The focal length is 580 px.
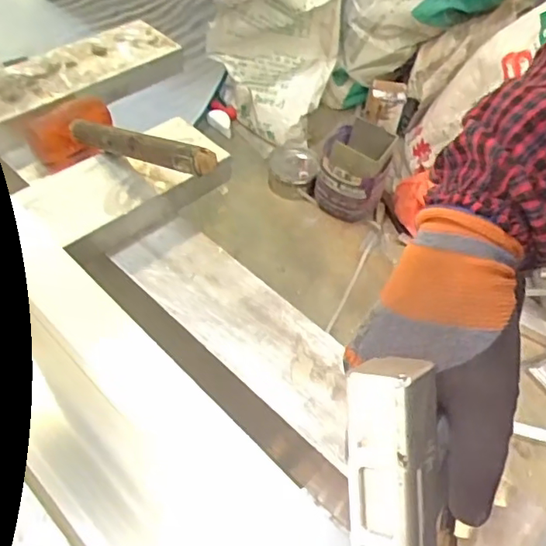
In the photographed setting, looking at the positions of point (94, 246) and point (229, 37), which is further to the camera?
point (229, 37)

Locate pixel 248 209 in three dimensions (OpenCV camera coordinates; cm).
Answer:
(-7.2, -18.7, 171.7)

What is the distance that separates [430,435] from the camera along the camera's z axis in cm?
27.7

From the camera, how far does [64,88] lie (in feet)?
2.389

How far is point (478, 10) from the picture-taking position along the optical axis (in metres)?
1.718

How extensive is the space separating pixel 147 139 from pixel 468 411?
0.437 m

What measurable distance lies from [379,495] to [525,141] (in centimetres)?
19.6

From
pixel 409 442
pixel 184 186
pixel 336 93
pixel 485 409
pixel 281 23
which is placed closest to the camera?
pixel 409 442

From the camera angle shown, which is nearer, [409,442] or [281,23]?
[409,442]

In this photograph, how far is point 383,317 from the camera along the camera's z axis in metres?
0.317

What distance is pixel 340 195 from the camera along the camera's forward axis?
65.01 inches

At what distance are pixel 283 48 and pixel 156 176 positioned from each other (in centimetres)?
130.9

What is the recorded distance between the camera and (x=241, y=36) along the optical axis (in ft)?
5.720

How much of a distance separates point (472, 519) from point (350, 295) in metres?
1.259

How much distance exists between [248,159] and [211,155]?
130.1 centimetres

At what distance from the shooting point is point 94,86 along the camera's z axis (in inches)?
29.97

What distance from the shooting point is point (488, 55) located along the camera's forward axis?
1527 mm

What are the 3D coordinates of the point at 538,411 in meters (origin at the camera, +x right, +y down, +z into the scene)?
(0.611, 0.318, 1.337)

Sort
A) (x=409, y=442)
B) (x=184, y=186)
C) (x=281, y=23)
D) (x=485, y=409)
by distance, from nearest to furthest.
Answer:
(x=409, y=442)
(x=485, y=409)
(x=184, y=186)
(x=281, y=23)

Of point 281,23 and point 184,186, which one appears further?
point 281,23

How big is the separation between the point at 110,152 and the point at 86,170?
0.111 ft

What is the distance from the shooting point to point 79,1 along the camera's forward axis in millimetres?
2100

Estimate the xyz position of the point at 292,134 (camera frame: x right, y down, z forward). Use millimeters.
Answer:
(62, -437, 1834)
